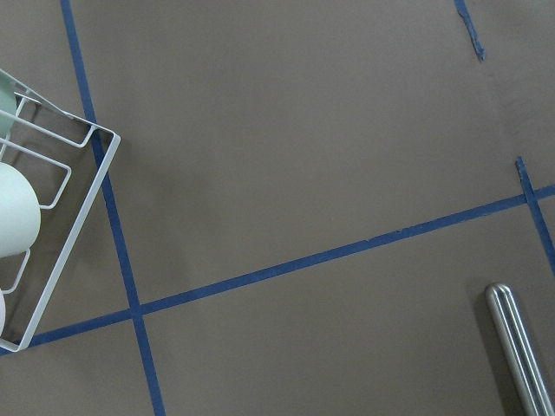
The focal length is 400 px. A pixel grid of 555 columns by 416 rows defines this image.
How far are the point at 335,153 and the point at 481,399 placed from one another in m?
0.270

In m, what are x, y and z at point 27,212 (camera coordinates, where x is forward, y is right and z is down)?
(0.302, -0.188, 0.002)

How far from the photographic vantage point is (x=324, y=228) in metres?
0.396

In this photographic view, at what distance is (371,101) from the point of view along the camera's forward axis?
0.411m

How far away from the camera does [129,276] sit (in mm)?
394

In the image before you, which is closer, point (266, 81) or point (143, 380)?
point (143, 380)

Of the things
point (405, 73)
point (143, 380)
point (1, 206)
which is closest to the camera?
point (1, 206)

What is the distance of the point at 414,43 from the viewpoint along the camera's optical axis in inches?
16.45

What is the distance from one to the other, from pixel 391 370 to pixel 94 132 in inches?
14.78

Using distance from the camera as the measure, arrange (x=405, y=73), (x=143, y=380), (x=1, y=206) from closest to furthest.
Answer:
(x=1, y=206), (x=143, y=380), (x=405, y=73)

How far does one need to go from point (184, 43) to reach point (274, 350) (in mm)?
325

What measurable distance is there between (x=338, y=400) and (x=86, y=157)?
34.3 centimetres

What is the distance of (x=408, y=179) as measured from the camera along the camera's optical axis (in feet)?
1.315

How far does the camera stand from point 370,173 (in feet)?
1.319

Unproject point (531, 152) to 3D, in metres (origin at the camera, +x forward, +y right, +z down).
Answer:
(0.402, 0.253, -0.057)

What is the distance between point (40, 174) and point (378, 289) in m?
0.355

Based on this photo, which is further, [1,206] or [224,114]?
[224,114]

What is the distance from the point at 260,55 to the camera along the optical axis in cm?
41.9

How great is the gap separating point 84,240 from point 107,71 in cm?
17.7

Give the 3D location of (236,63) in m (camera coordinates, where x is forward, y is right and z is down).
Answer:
(0.419, -0.043, -0.152)

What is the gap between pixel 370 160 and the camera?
40.4cm

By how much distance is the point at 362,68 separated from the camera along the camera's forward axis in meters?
0.416
